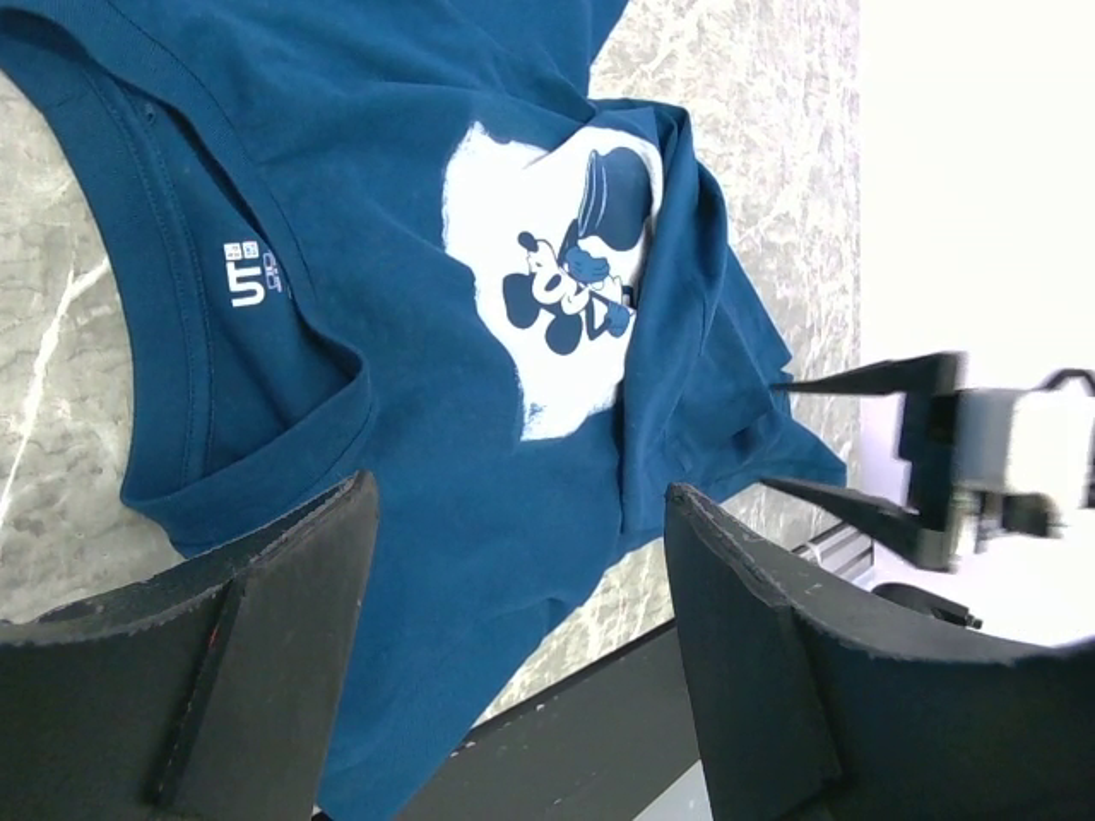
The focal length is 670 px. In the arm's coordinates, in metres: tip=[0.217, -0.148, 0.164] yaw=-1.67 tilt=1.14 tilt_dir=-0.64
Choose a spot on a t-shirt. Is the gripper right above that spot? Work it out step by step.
T-shirt: at (423, 265)
Spot straight below the gripper: (266, 466)
Offset right in the image ~ 0.073 m
Offset up in the image ~ 0.084 m
Image right, in the arm's axes = (cos(yaw), sin(yaw)) = (cos(-1.67), sin(-1.67)) = (-0.099, -0.995)
Image up, in the arm's axes = (-sin(yaw), cos(yaw)) = (0.995, -0.099)
Move = offset right * image right + offset up * image up = 0.073 * (-0.099, -0.995) + 0.084 * (0.995, -0.099) = (0.076, -0.081) m
Goal = tip + move = (0.217, -0.148) + (0.076, -0.081) = (0.293, -0.229) m
Distance to move = sqrt(0.076**2 + (-0.081)**2) = 0.111 m
Lined up (within 0.02 m)? 0.111 >= 0.02, so no
